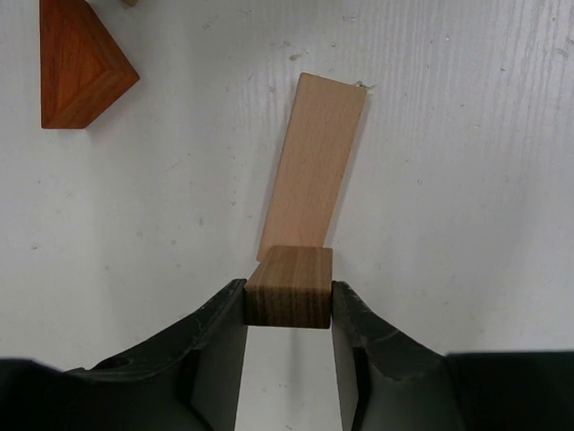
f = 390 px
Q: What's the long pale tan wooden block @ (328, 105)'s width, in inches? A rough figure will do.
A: It measures about 1 inch.
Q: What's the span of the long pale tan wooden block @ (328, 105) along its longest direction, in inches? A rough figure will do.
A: Roughly 3 inches at its longest.
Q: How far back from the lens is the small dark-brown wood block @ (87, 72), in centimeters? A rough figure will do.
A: Its depth is about 16 centimeters.
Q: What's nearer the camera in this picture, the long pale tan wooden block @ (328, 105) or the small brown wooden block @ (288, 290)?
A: Closer: the small brown wooden block
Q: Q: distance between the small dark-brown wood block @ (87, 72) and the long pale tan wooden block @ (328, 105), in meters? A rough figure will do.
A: 0.10 meters or so.
